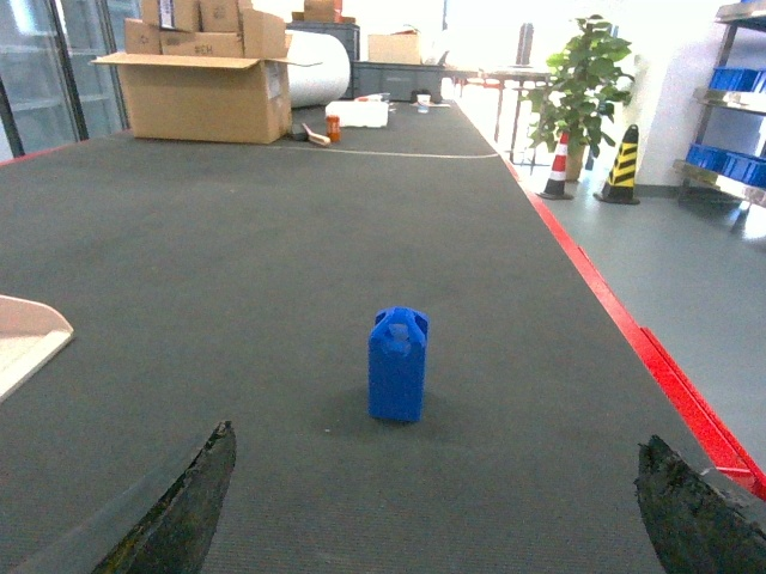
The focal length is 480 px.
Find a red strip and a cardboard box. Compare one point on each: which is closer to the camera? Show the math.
Red strip: at (730, 457), depth: about 32.2 cm
Cardboard box: at (141, 36), depth: about 141.5 cm
Comparison: 32.2 < 141.5
Closer to the camera: red strip
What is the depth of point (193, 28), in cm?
138.9
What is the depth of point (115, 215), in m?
0.886
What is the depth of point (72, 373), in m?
0.458
